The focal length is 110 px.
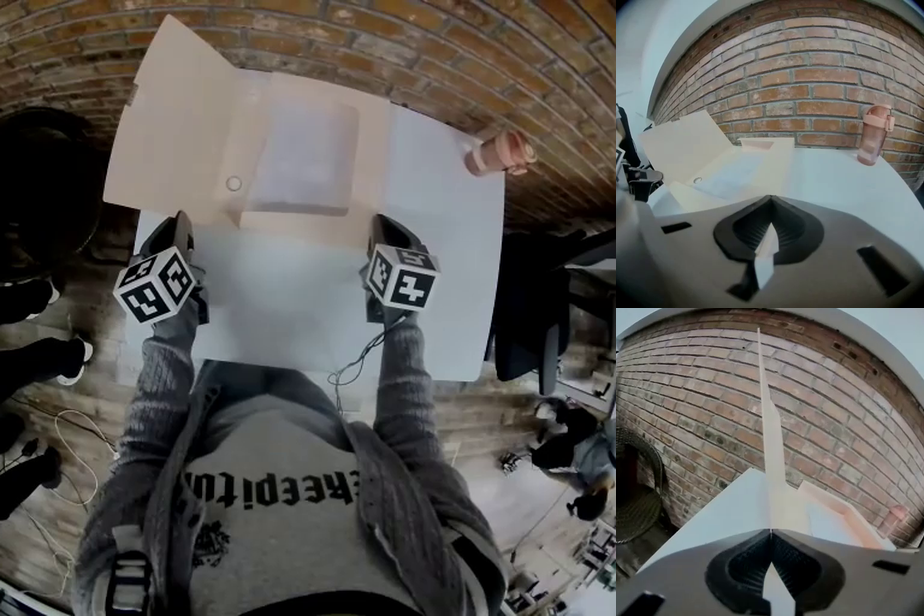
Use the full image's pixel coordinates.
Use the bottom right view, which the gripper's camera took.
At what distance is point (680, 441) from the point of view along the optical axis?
1.496 feet

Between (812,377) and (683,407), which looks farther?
(683,407)

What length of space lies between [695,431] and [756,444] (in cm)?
28.0

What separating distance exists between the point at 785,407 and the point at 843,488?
15.50 inches

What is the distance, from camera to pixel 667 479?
504mm

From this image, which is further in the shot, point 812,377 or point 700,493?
point 700,493

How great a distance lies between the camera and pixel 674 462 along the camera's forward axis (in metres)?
0.48

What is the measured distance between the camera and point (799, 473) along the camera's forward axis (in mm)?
433

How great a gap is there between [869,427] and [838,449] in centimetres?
16.7

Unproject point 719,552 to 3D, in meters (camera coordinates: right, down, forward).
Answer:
(-0.032, 0.057, 0.056)

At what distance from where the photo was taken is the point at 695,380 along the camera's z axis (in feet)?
1.32

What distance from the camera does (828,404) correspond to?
37.8 centimetres

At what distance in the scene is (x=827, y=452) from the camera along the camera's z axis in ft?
1.34

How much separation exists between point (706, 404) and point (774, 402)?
282 millimetres

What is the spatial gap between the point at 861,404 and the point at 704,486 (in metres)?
0.76

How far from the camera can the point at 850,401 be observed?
36.5cm

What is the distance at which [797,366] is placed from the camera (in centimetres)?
36.3

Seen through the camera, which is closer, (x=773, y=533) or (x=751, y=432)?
(x=773, y=533)

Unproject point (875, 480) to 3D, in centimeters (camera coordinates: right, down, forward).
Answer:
(47.6, 7.6, 40.1)

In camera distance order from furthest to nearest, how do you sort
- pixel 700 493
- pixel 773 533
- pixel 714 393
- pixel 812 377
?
pixel 700 493, pixel 714 393, pixel 812 377, pixel 773 533

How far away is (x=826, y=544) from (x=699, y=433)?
0.54 metres

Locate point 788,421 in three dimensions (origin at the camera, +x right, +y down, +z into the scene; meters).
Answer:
(0.066, -0.147, 0.404)

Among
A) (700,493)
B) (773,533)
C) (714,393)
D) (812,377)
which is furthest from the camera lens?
(700,493)
